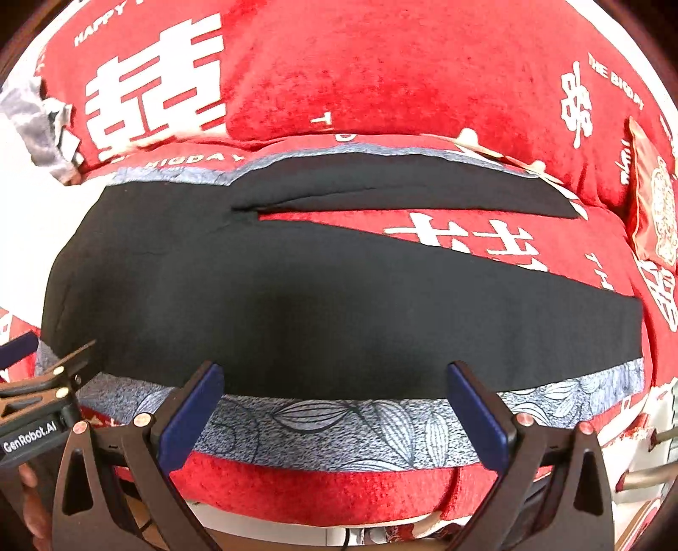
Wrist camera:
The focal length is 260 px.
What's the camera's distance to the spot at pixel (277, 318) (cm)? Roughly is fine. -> 19
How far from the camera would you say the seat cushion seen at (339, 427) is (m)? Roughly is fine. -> 0.15
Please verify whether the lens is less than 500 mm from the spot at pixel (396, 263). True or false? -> True.
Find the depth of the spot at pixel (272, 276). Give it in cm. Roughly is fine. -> 20
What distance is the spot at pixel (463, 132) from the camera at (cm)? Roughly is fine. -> 37
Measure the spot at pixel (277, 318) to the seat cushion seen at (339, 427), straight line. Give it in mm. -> 88
